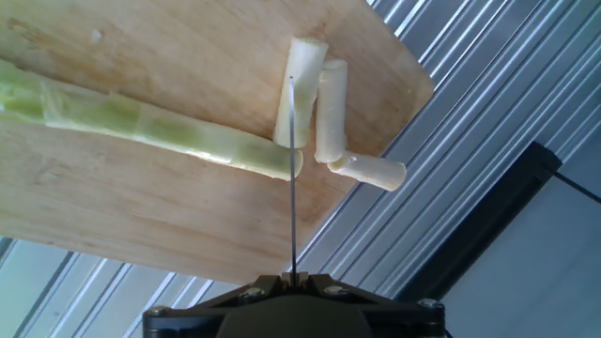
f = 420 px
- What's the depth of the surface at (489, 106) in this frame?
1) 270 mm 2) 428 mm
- 2) 428 mm
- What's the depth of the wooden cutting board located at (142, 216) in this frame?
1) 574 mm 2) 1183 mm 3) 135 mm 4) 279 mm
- 4) 279 mm
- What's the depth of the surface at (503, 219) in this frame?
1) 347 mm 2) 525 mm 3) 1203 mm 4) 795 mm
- 2) 525 mm
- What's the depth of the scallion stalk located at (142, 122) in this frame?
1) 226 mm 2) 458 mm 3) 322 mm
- 1) 226 mm
